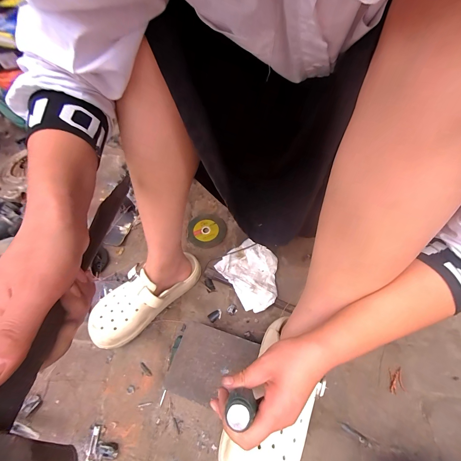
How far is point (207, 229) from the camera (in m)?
0.635
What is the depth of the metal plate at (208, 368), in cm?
42.6
